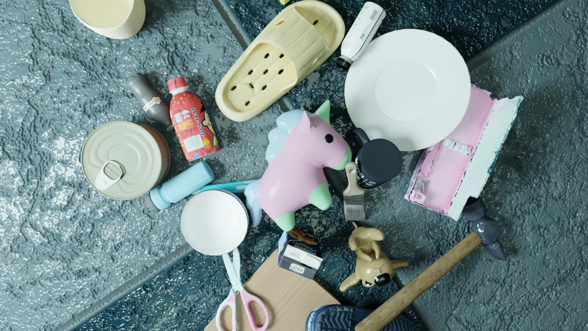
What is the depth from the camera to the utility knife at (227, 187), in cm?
75.0
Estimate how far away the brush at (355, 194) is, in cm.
71.7
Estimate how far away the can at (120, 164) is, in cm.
70.9
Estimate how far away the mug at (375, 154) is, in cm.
71.6
